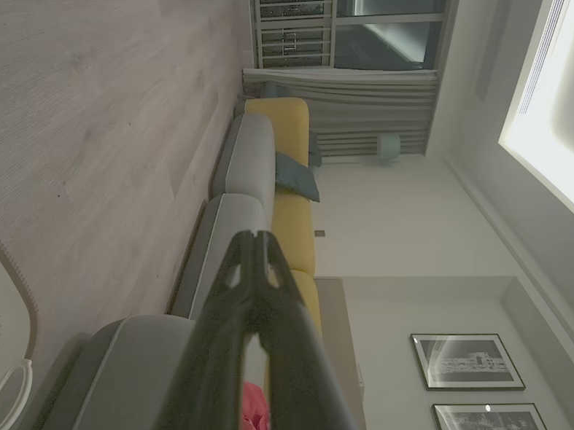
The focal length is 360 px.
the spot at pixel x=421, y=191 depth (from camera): 12.9 feet
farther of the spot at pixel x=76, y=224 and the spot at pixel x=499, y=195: The spot at pixel x=499, y=195
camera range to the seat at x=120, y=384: 2.2 feet
